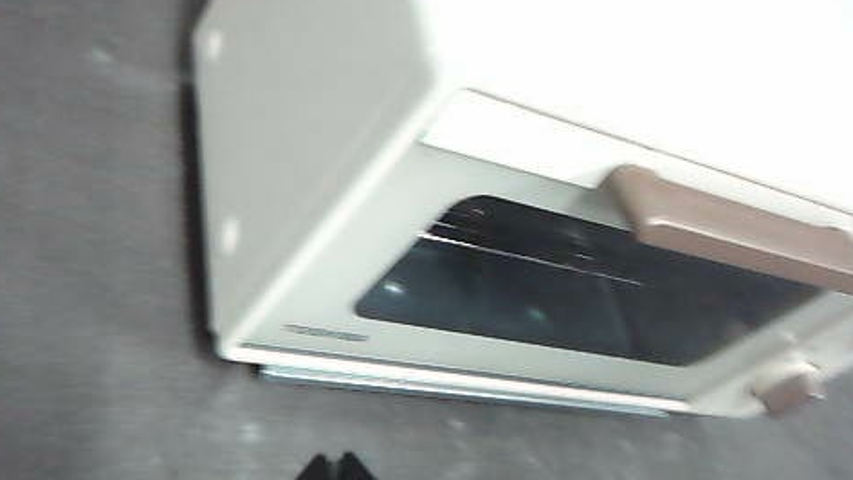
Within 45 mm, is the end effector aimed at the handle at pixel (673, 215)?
Nope.

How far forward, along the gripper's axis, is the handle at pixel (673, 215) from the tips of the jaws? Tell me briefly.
Approx. 158 mm.

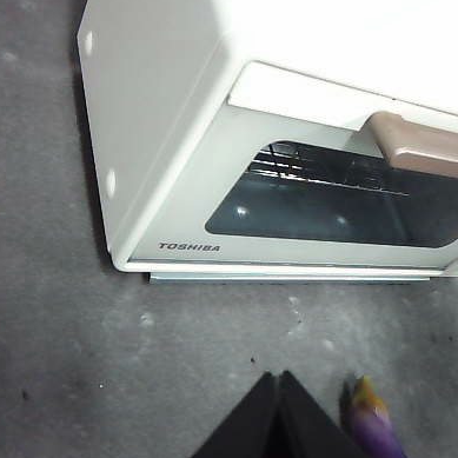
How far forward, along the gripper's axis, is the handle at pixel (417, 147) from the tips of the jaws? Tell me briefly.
Approx. 150 mm.

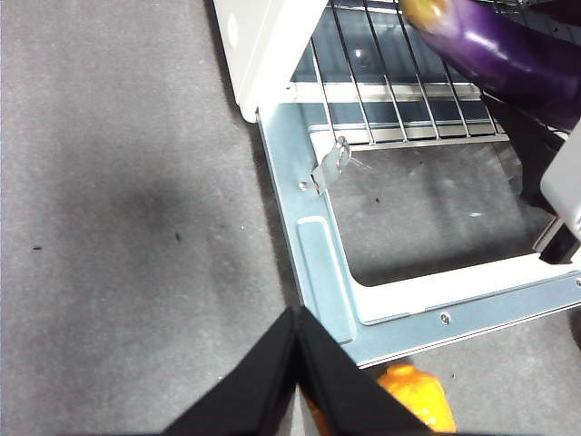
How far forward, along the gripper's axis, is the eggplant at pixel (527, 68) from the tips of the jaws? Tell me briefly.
Approx. 122 mm.

